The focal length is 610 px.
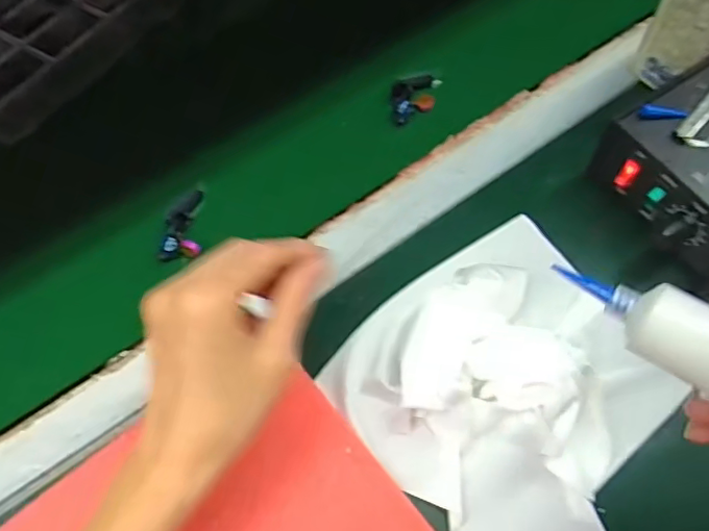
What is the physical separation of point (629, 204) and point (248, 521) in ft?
0.975

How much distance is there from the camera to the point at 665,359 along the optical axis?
190 mm

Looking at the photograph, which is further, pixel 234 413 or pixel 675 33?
pixel 675 33

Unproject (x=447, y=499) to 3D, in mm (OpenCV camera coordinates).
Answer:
(50, 125, 326)

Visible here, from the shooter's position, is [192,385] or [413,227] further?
[413,227]

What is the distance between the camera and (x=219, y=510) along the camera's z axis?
328mm

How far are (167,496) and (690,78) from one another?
0.375 meters

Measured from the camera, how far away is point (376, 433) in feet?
1.139

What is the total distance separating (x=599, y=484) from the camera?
0.321 m

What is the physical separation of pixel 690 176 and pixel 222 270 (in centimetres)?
26.6

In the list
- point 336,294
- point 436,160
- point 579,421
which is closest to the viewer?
point 579,421

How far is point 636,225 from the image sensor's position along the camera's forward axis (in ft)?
1.266

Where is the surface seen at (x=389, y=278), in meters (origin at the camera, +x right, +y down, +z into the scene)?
(0.023, 0.008, 0.395)

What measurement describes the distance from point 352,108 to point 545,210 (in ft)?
0.531

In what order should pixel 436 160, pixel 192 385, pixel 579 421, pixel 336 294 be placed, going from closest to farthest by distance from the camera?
pixel 192 385
pixel 579 421
pixel 336 294
pixel 436 160

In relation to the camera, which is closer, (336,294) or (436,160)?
(336,294)

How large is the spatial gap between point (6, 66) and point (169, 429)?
1.178 ft

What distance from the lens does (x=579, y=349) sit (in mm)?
348

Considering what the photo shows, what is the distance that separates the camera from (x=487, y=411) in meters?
0.338

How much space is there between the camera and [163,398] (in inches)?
10.01

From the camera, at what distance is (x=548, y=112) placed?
17.45 inches

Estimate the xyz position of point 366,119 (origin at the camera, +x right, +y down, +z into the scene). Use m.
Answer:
(0.009, -0.111, 0.459)
